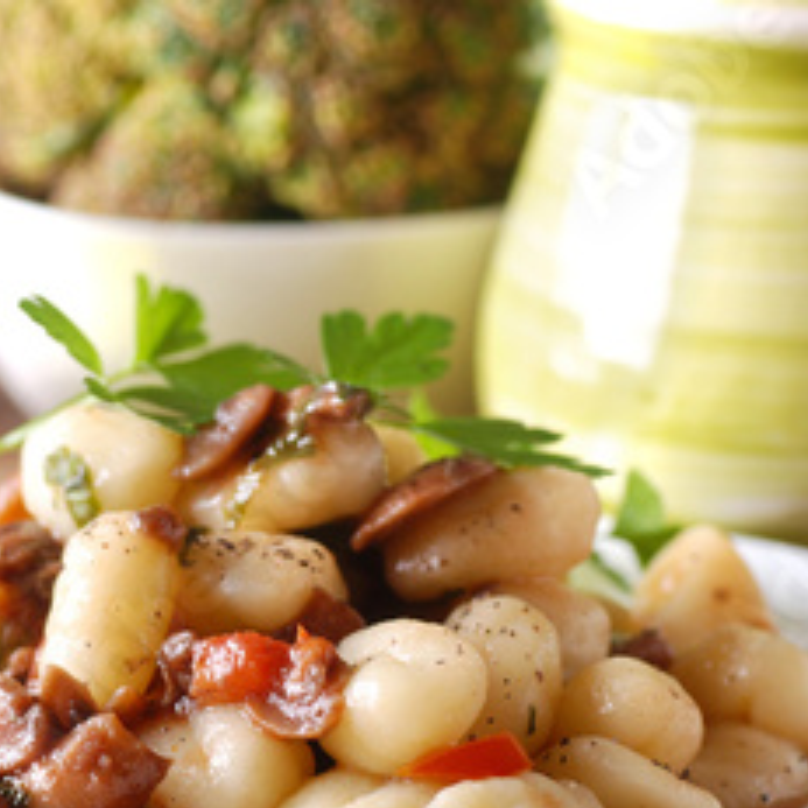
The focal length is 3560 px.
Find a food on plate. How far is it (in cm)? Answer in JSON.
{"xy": [288, 652], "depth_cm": 52.1}
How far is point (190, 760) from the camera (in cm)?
52.0
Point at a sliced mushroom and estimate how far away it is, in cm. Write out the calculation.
Pixel: (421, 494)
Edge pixels: (355, 536), (487, 459)
Span in pixels = √((487 − 355)² + (536 − 459)²) = 153 px
True span ≈ 2.3 cm
Distance = focal length × true span / span in pixels = 3560 × 2.3 / 153 = 53.5 cm
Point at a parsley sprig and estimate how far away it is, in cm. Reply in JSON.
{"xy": [229, 369], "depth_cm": 57.1}
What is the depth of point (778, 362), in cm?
65.9
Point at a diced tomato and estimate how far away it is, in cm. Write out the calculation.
Pixel: (470, 760)
Edge pixels: (404, 771), (526, 753)
Span in pixels = √((526 − 404)² + (771 − 753)²) = 123 px
True span ≈ 1.8 cm
Distance = focal length × true span / span in pixels = 3560 × 1.8 / 123 = 52.1 cm
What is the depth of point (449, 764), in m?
0.51
